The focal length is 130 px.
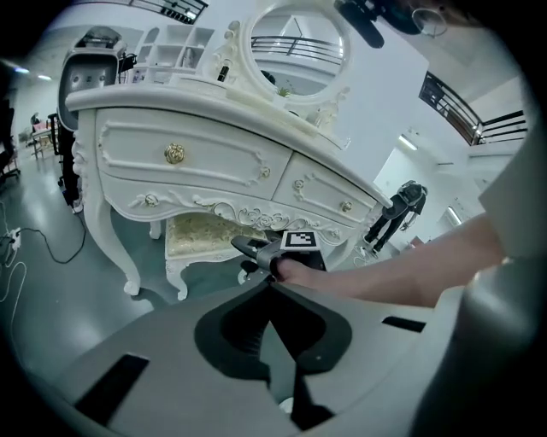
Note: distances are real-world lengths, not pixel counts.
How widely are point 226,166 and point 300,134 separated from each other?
0.143 metres

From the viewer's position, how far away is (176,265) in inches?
12.13

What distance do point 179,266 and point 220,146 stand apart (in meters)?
0.339

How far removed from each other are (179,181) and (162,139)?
7.4 centimetres

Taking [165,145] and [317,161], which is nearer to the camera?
[165,145]

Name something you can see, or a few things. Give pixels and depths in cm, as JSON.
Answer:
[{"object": "stool", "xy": [206, 235], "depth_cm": 36.2}, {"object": "dressing table", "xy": [214, 163], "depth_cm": 20.0}]

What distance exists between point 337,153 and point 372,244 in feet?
8.314

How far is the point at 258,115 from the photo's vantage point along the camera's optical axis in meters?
0.163

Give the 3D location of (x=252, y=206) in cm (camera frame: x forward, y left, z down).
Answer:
(27.3, 3.9, -2.6)

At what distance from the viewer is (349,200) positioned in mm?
329

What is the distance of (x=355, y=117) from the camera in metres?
0.528

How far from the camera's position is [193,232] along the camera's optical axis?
0.345 meters

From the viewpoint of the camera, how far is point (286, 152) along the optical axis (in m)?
0.226

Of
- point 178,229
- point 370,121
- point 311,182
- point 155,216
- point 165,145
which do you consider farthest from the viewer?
point 370,121

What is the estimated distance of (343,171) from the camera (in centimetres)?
26.2

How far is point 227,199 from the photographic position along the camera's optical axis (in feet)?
0.813

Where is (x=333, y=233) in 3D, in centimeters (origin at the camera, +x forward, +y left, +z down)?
(39.5, -20.4, 5.0)

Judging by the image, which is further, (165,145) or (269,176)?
(269,176)
